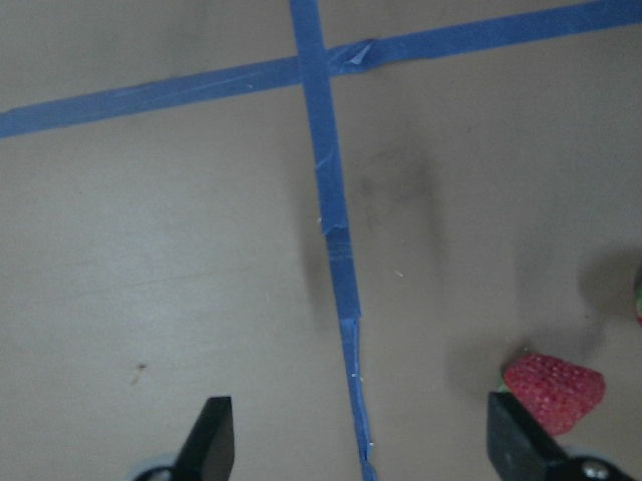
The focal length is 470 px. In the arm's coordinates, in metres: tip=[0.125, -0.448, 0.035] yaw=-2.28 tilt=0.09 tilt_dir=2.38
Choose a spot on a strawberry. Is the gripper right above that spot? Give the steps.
Strawberry: pixel (558, 391)
Where the gripper would land: (351, 357)
Gap right in the image ≈ 0.076 m
Gap up in the image ≈ -0.004 m
Image right, in the arm's axes = (cos(yaw), sin(yaw)) = (cos(-2.28), sin(-2.28)) = (-0.651, -0.759)
Image up, in the arm's axes = (-sin(yaw), cos(yaw)) = (0.759, -0.651)
Move = gap right · image right + gap up · image up = 0.076 · (-0.651, -0.759) + (-0.004) · (0.759, -0.651) = (-0.053, -0.055) m
Goal = tip + move = (0.125, -0.448) + (-0.053, -0.055) = (0.072, -0.503) m
Length of the move = √((-0.053)² + (-0.055)²) = 0.076 m
Lined up (within 0.02 m)? 0.076 ≥ 0.02, so no
